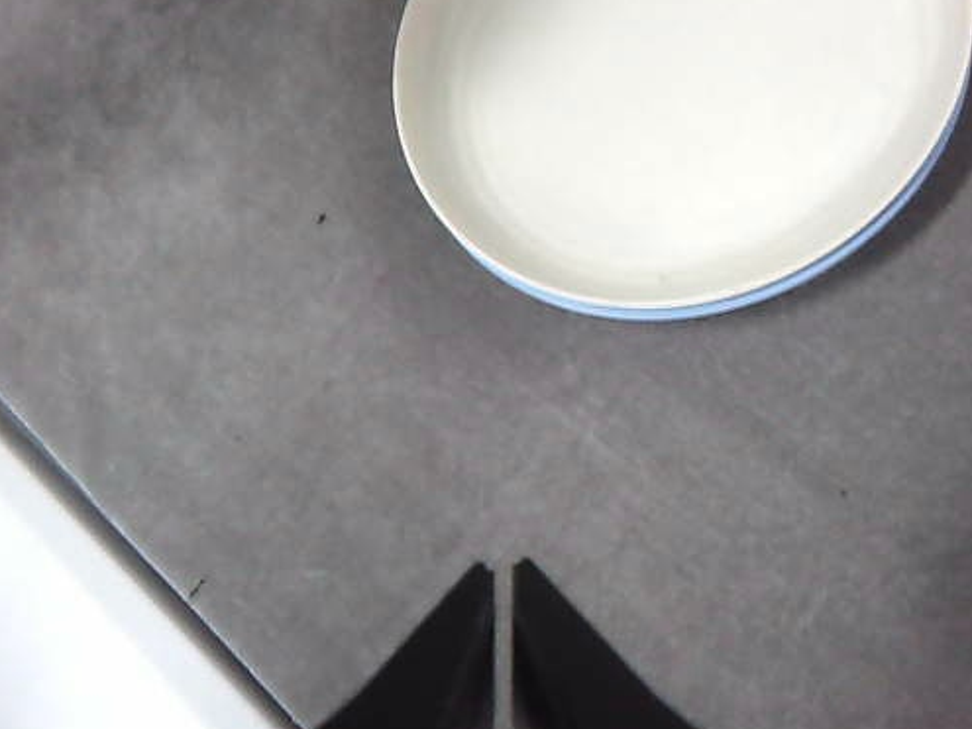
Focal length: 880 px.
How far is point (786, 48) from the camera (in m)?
0.327
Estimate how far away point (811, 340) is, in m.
0.302
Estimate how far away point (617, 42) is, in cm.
35.1
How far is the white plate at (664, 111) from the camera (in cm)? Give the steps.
Real span ≈ 19.7 cm
Edges: (397, 113), (955, 113)
Apparent span = 955 − 397 = 558 px
Depth = focal length × real span ÷ apparent span = 880 × 19.7 ÷ 558 = 31.1 cm
